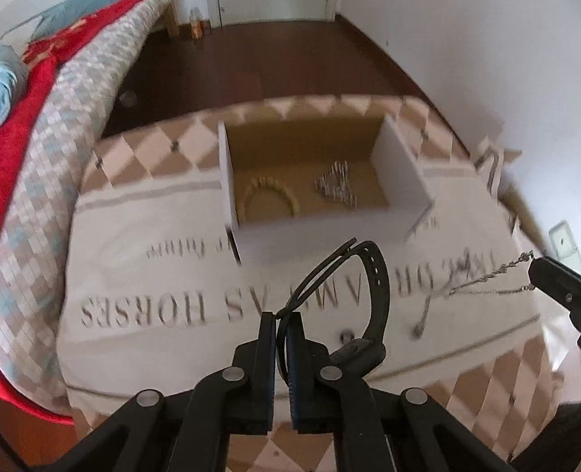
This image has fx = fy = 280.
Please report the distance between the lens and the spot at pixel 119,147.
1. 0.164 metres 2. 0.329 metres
2. 0.329 metres

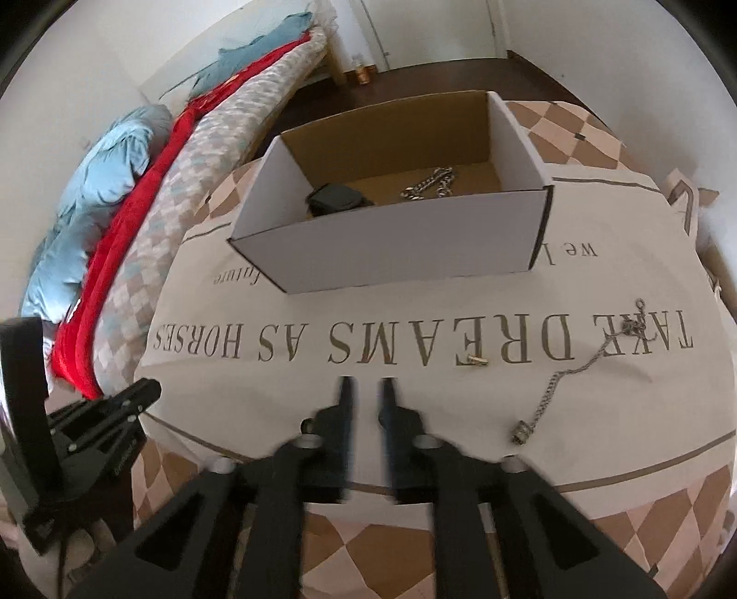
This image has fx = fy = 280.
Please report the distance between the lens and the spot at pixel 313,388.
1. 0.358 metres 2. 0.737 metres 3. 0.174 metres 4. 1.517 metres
3. 0.174 metres

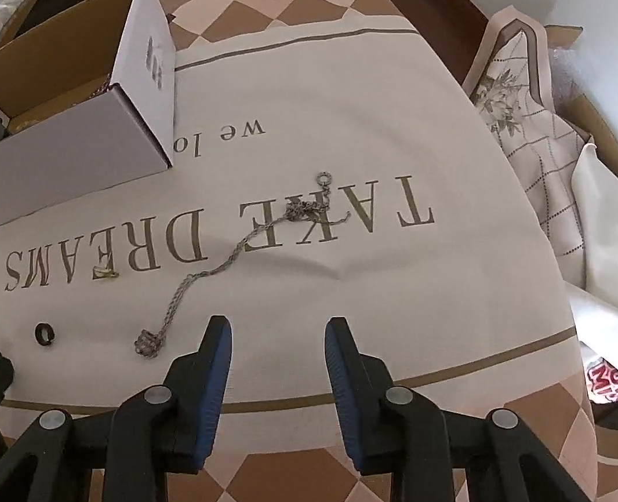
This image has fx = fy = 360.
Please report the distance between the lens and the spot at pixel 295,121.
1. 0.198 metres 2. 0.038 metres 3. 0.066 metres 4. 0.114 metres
1. 0.198 metres

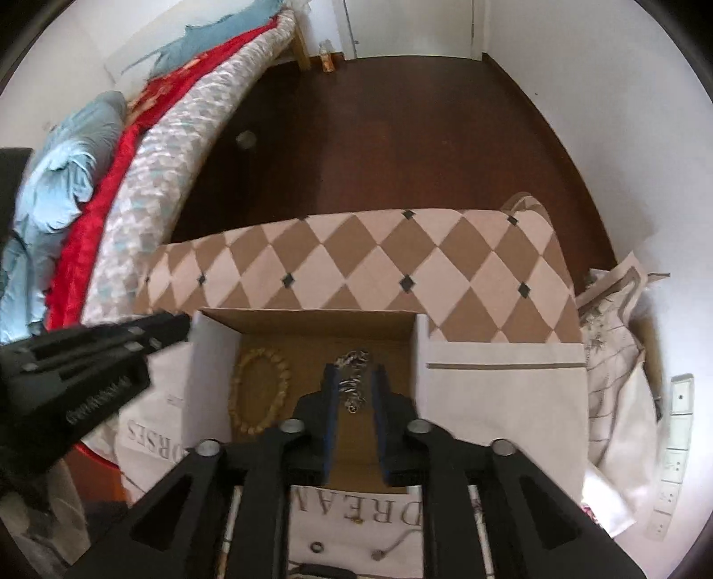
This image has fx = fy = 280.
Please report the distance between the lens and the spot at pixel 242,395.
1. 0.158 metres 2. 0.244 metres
2. 0.244 metres

